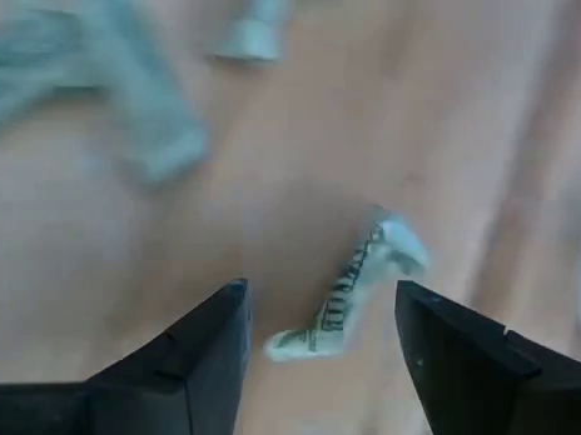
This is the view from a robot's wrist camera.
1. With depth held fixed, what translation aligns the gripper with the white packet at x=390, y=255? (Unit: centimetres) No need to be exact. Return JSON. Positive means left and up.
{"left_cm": -2, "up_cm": 0}
